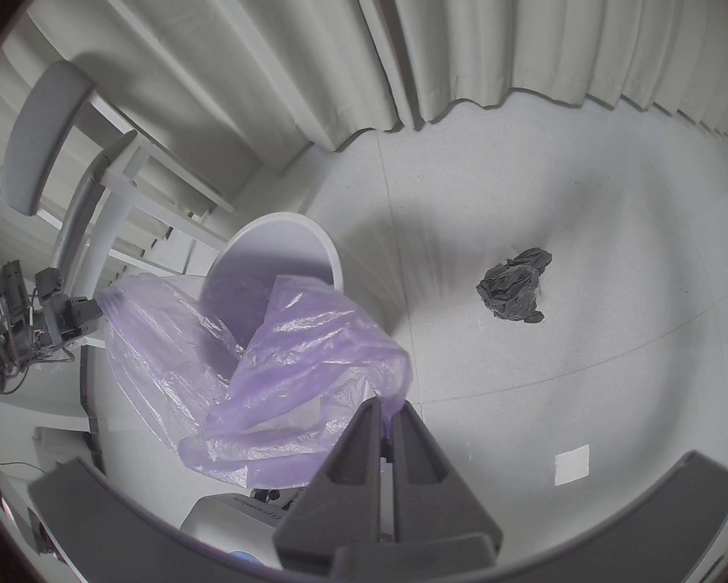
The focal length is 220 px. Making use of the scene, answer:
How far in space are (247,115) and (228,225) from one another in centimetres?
37.0

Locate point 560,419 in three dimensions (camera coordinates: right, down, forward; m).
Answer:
(0.330, 0.225, 0.261)

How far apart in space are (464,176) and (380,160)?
231 millimetres

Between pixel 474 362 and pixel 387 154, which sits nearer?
pixel 474 362

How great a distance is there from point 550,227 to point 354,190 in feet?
1.520

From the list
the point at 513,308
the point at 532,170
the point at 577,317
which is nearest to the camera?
the point at 513,308

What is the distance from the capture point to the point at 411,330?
40.0cm

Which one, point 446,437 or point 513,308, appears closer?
point 513,308

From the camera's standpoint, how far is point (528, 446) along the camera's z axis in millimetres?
271

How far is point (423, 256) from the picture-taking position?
0.429 meters

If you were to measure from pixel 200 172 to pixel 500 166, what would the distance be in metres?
0.884

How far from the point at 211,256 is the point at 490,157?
0.900 m

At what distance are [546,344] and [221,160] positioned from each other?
1.009 meters

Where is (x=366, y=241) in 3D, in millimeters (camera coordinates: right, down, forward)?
(4, -110, 486)

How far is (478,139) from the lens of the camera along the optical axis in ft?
1.498

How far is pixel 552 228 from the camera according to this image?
0.344m

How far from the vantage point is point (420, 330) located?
39.4cm

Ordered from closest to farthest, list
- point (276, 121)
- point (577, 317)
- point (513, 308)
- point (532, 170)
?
1. point (513, 308)
2. point (577, 317)
3. point (532, 170)
4. point (276, 121)

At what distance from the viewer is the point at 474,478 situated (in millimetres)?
287

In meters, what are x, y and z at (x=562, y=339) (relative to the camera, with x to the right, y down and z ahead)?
(0.345, 0.088, 0.295)

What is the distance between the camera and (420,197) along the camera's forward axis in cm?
46.8

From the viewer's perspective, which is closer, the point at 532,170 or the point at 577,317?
the point at 577,317

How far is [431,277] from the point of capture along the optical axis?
1.355ft
